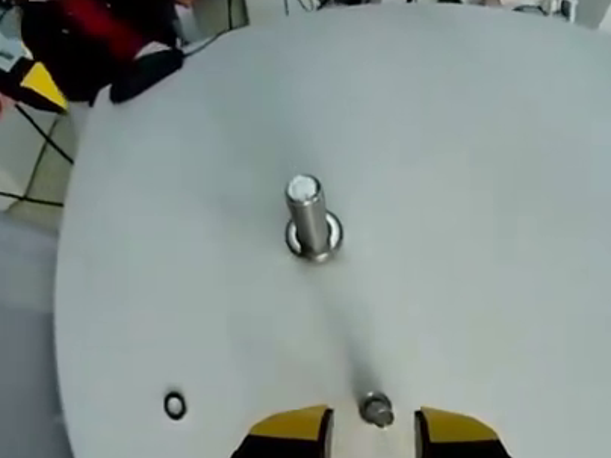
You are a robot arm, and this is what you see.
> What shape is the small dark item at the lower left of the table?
It is ring-shaped, with an open centre.
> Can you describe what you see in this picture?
I see a pale table with a metal bolt standing upright, a smaller metal piece between my yellow and black gripper fingers, a small dark ring at the lower left, and some clutter beyond the table.
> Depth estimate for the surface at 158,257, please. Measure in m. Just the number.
0.23
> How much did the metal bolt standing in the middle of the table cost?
Can't tell from the photo.
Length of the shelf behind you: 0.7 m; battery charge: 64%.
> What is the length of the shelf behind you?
The shelf behind me is 0.7 m long.
